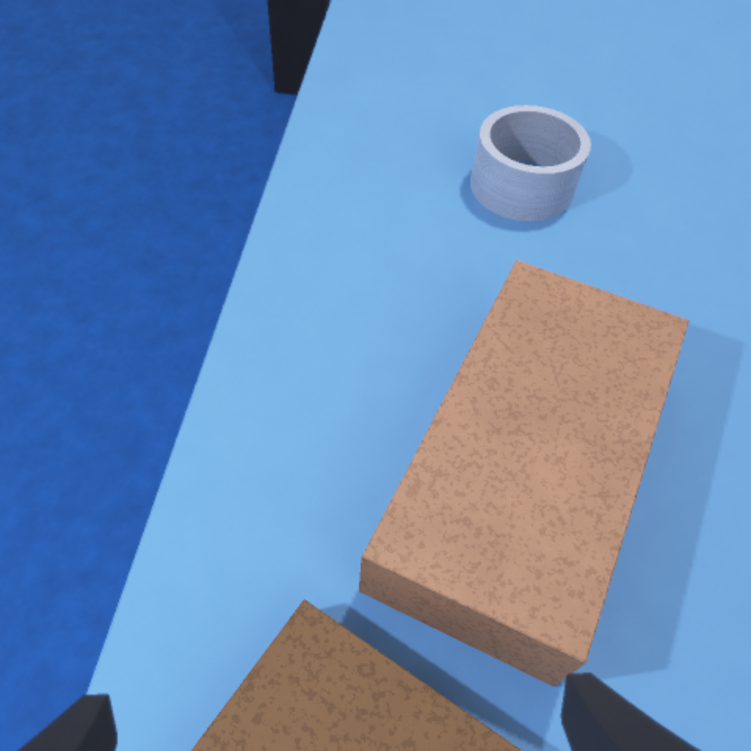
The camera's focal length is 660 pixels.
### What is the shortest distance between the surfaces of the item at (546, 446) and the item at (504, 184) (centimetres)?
11.3 centimeters

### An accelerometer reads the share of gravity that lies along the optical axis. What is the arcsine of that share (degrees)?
53°

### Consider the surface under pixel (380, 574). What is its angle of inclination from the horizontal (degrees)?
89°

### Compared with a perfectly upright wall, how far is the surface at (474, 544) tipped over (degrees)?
90°

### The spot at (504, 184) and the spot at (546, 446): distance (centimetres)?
27.2 centimeters

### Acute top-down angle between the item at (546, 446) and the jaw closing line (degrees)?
61°

